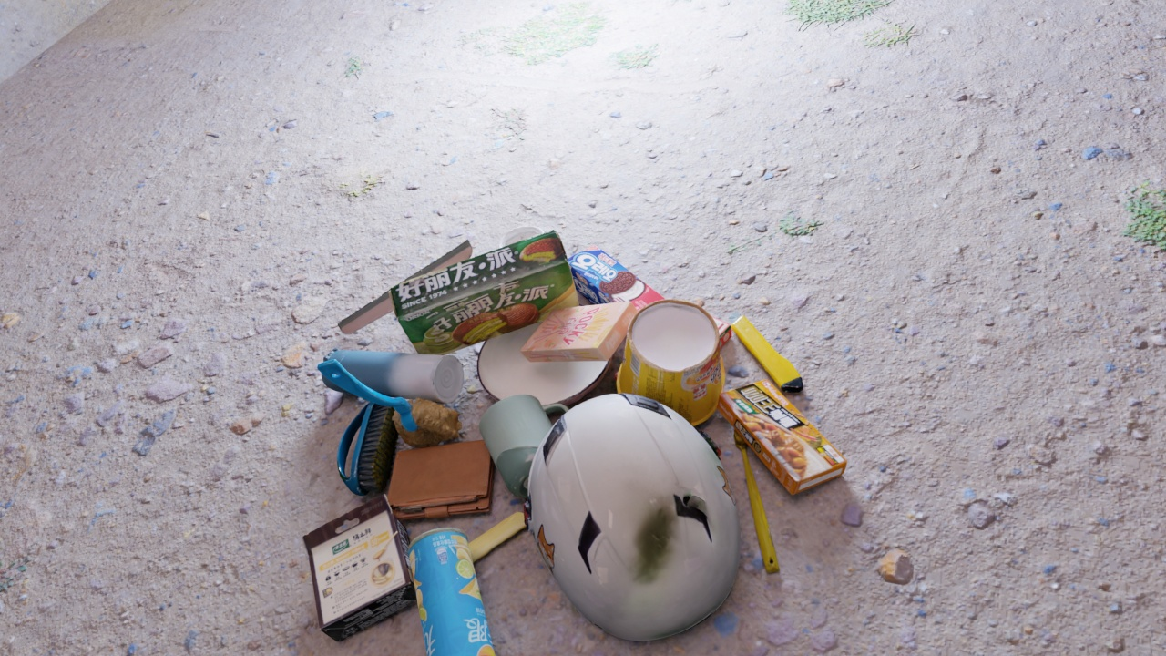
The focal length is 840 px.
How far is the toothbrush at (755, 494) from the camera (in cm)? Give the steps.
Opposite edges: (738, 433), (771, 573)
Real span parallel to the image plane ≈ 16.4 cm
Span in pixels = √((771 − 738)² + (573 − 433)²) = 144 px
Depth = focal length × real span ÷ span in pixels = 840 × 16.4 ÷ 144 = 95.7 cm
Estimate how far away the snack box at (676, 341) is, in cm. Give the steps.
Opposite edges: (627, 334), (727, 334)
Real span parallel to the image plane ≈ 13.3 cm
Span in pixels = 727 − 627 = 100 px
Depth = focal length × real span ÷ span in pixels = 840 × 13.3 ÷ 100 = 111.7 cm
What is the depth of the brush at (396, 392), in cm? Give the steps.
Opposite edges: (318, 370), (463, 378)
Real span parallel to the image plane ≈ 17.7 cm
Span in pixels = √((463 − 318)² + (378 − 370)²) = 145 px
Depth = focal length × real span ÷ span in pixels = 840 × 17.7 ÷ 145 = 102.5 cm
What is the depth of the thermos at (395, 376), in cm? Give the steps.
Opposite edges: (326, 358), (463, 366)
Real span parallel to the image plane ≈ 18.9 cm
Span in pixels = √((463 − 326)² + (366 − 358)²) = 137 px
Depth = focal length × real span ÷ span in pixels = 840 × 18.9 ÷ 137 = 115.9 cm
